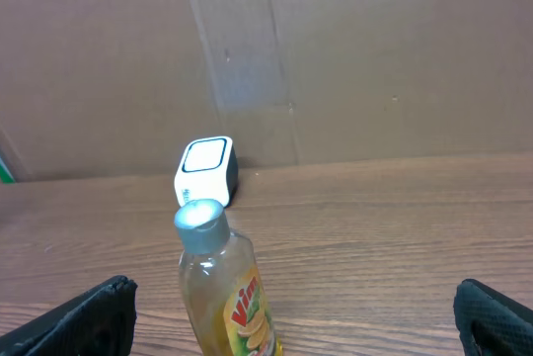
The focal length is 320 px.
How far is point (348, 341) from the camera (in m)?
0.283
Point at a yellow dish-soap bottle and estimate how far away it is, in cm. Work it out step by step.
Pixel: (220, 280)
Opposite edges: (182, 294), (257, 272)
Span in pixels = sqrt((257 - 182)^2 + (294 - 272)^2) = 78 px
True span: about 5.2 cm
Depth = focal length * true span / span in pixels = 320 * 5.2 / 78 = 21.3 cm
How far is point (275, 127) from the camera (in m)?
0.636
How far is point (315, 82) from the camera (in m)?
0.580
